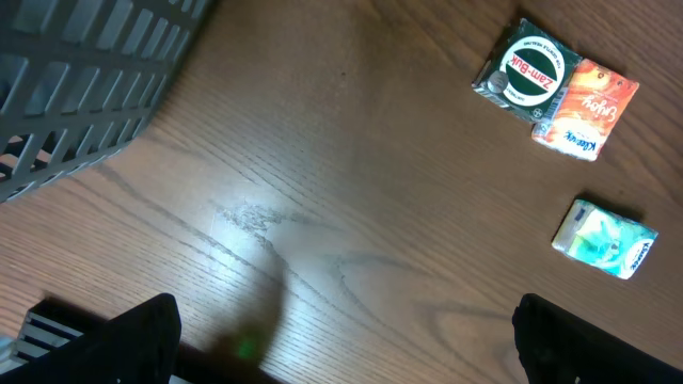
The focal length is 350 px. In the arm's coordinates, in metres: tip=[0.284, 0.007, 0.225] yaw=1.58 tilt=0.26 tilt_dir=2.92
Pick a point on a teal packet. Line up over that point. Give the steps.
Teal packet: pixel (601, 239)
Going straight down, the gripper lands at: (327, 177)
Gap right in the image ≈ 0.253 m
Gap up in the image ≈ -0.052 m
Image right, in the arm's axes = (cos(yaw), sin(yaw)) = (cos(1.58), sin(1.58)) = (-0.009, 1.000)
Image up, in the arm's axes = (-sin(yaw), cos(yaw)) = (-1.000, -0.009)
Move = gap right × image right + gap up × image up = 0.253 × (-0.009, 1.000) + (-0.052) × (-1.000, -0.009) = (0.050, 0.253) m
Goal = tip + move = (0.284, 0.007) + (0.050, 0.253) = (0.334, 0.260) m
Distance to move = √(0.050² + 0.253²) = 0.258 m
Already lined up (within 0.02 m)? 0.258 ≥ 0.02, so no
